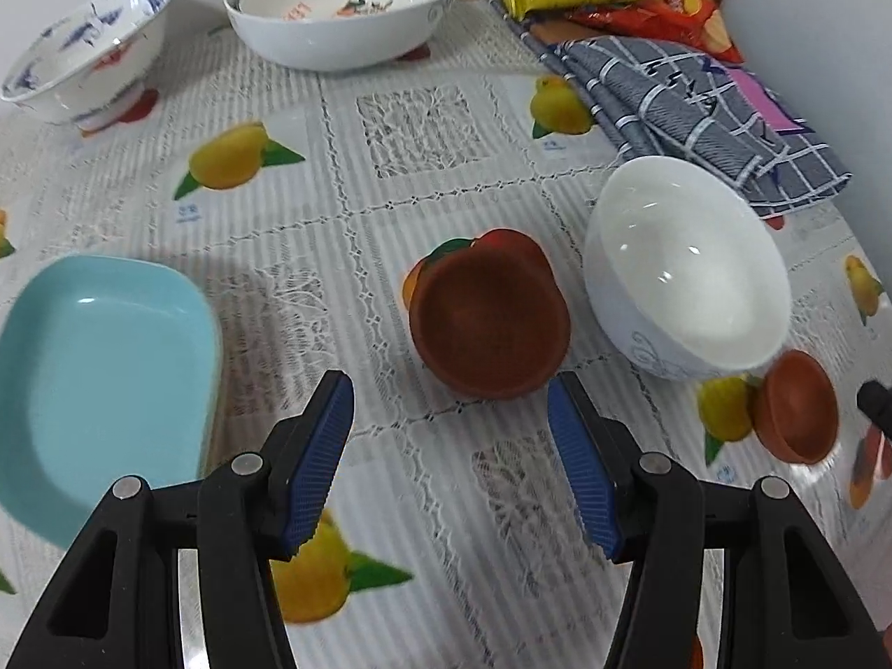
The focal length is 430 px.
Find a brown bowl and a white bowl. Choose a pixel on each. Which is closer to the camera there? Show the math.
Brown bowl: pixel (490, 320), depth ≈ 19.9 cm
White bowl: pixel (338, 7), depth ≈ 34.7 cm
Compare the depths: 19.9 < 34.7
Answer: brown bowl
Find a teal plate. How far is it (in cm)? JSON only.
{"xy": [105, 367], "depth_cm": 16.0}
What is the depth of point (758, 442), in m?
0.190
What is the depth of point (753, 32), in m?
0.435
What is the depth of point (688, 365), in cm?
15.6
